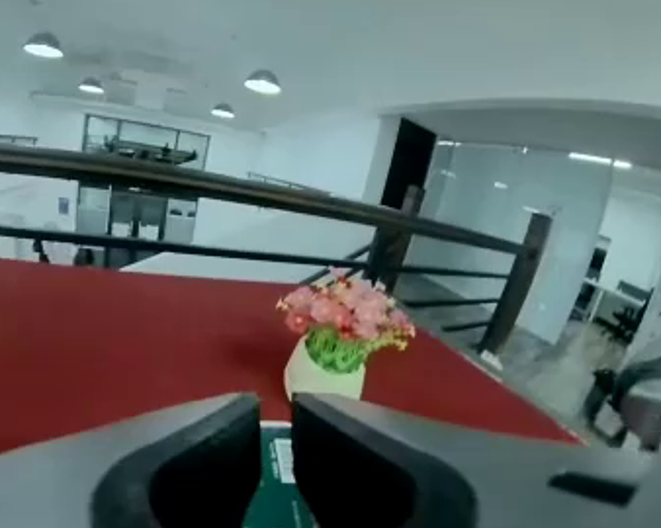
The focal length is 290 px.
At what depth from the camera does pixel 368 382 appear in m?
0.526

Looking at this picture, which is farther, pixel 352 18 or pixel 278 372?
pixel 352 18

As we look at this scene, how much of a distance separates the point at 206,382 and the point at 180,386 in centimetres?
3.9

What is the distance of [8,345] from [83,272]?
314 mm

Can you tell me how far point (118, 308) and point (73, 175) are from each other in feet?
1.363

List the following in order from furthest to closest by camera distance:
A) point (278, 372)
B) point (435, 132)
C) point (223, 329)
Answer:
point (435, 132), point (223, 329), point (278, 372)

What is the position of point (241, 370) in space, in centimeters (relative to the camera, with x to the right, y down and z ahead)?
(-14.0, 17.7, 45.3)

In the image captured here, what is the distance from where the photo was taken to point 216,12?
3.233 metres

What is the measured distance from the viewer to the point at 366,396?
0.486 meters

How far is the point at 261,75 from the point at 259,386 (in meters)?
4.222

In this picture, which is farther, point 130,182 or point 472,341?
point 472,341

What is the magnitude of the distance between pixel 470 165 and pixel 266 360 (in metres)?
4.945

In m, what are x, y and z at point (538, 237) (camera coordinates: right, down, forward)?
(1.641, -0.185, 2.149)

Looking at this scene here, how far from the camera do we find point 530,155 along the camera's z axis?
368.5cm

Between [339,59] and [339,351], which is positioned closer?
[339,351]

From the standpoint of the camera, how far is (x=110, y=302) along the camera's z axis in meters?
0.491

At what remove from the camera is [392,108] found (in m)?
3.338

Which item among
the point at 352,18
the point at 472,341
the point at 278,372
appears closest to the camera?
the point at 278,372

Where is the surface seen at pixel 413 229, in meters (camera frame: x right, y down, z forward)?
(0.359, -0.144, 1.269)

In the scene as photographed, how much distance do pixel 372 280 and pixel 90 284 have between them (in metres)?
1.008

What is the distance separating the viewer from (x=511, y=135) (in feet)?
11.473

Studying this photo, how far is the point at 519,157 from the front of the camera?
3.822 meters

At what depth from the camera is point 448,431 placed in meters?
0.074
